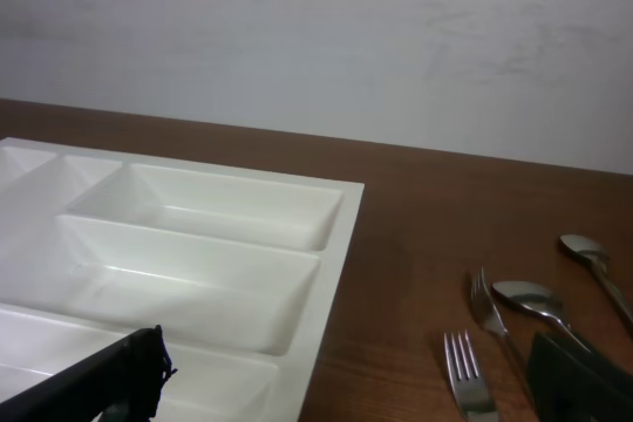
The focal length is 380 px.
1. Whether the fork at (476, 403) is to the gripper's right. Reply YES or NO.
YES
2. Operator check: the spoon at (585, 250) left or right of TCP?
right
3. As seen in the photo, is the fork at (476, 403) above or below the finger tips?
below
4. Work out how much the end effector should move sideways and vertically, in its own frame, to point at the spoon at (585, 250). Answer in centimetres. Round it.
right by 26 centimetres, down by 14 centimetres
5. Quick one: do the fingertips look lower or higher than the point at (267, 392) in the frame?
higher
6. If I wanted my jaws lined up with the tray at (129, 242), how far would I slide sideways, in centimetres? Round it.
left by 19 centimetres
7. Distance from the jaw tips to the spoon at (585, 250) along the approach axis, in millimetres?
280 millimetres
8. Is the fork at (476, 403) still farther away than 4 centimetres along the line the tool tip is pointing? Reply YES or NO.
YES
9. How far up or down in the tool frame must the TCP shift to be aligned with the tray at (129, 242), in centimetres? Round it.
down by 9 centimetres
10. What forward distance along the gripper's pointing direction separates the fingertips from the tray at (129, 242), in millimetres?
219 millimetres
